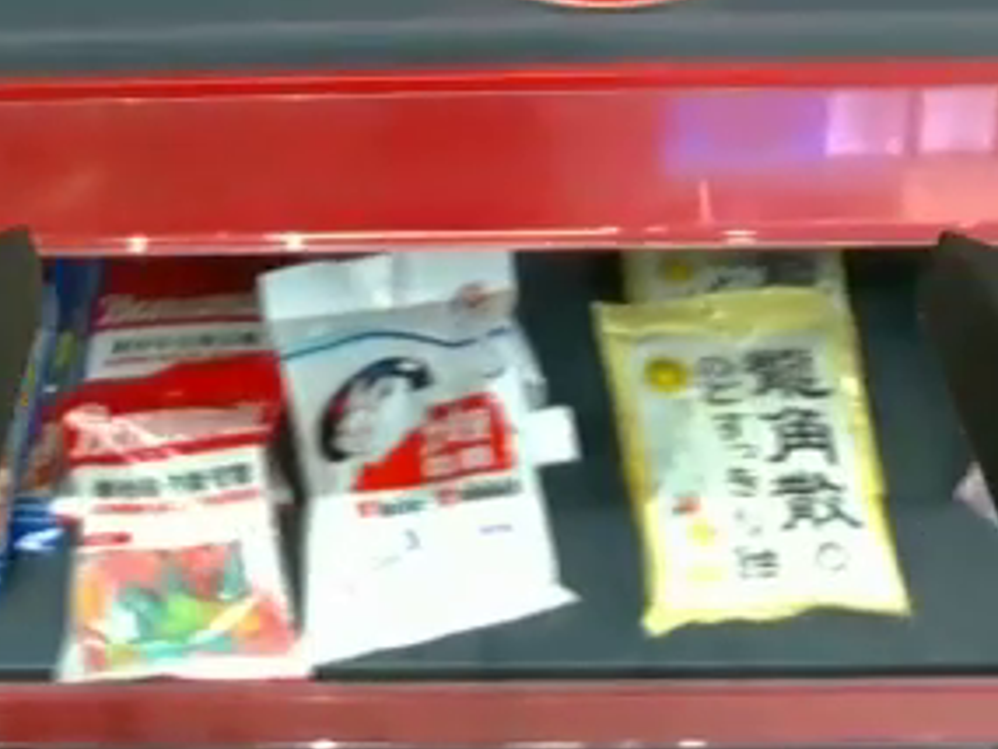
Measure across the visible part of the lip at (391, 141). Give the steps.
Actual size ≈ 3.5 cm
Endpoints: (391, 79), (393, 244)
Size in the image = sqrt((393 - 391)^2 + (244 - 79)^2) = 165 px
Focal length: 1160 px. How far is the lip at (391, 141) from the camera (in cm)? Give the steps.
Distance from the camera = focal length * actual size / size in the image = 1160 * 3.5 / 165 = 24.6 cm
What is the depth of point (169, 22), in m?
0.249
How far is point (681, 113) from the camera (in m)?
0.236
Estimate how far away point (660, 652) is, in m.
0.581
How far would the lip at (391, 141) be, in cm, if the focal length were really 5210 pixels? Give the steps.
Distance from the camera = focal length * actual size / size in the image = 5210 * 3.5 / 165 = 110.5 cm
